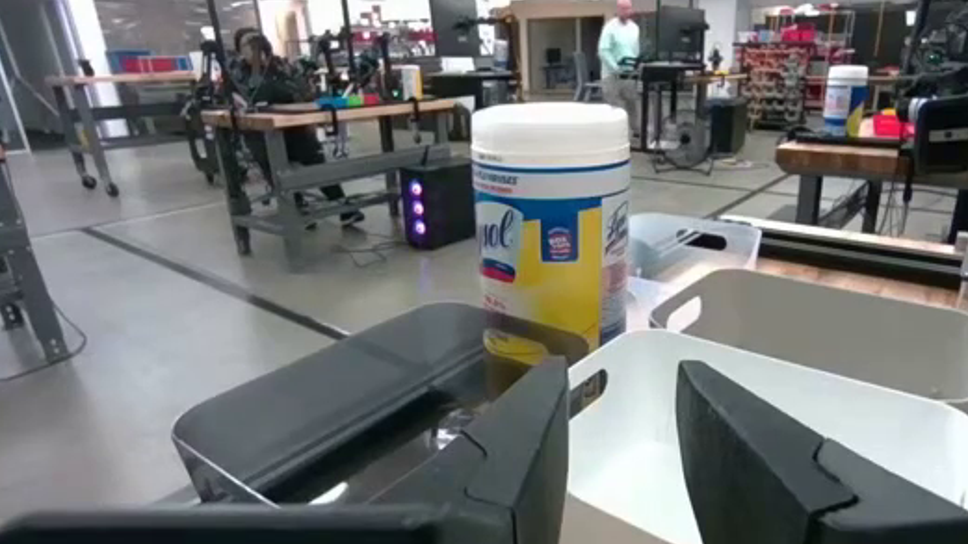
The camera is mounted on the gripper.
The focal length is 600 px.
1. How far off are the gripper fingertips from the white tray at x=859, y=424?
0.261 m
2. How far laterally do the gripper fingers have to travel to be aligned with the dark tray at x=331, y=414?
Left by 0.161 m
3. how far forward must the claw go to be level with the dark tray at x=331, y=414
0.224 m
